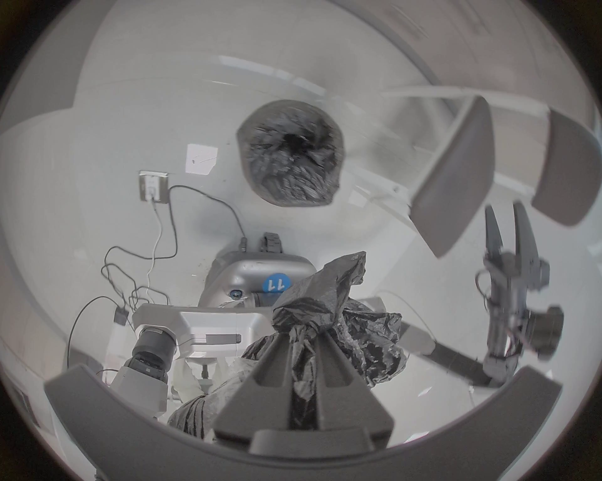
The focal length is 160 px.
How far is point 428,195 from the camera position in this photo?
246 millimetres

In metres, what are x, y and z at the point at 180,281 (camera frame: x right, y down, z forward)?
(-0.628, 0.213, 0.716)

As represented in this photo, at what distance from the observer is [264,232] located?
2.324ft

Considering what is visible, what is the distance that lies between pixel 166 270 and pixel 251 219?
516 millimetres

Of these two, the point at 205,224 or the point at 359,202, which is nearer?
the point at 205,224

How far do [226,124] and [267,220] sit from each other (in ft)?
1.30

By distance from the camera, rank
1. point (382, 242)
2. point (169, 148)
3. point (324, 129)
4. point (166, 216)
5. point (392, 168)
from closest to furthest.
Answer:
point (324, 129)
point (169, 148)
point (166, 216)
point (392, 168)
point (382, 242)

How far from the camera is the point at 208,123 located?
15.67 inches

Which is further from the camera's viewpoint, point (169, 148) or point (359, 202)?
point (359, 202)

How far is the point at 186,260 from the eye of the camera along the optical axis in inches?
25.93

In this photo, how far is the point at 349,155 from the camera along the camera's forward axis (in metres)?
0.61

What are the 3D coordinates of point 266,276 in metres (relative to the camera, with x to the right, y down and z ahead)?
(-0.113, 0.120, 0.531)

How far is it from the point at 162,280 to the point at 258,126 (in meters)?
0.87

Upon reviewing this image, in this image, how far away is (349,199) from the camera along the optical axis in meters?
0.74

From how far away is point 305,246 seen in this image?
0.84 m

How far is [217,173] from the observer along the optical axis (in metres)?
0.50

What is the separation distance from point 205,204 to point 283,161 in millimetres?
363

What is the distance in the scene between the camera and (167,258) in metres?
0.62

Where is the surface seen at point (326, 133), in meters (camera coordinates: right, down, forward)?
(0.058, -0.239, 0.318)

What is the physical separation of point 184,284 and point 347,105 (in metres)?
1.11

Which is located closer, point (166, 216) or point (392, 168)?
point (166, 216)

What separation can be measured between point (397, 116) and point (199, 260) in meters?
1.12

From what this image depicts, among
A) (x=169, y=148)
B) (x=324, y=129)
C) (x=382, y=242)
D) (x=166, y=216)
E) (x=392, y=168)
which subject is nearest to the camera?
(x=324, y=129)
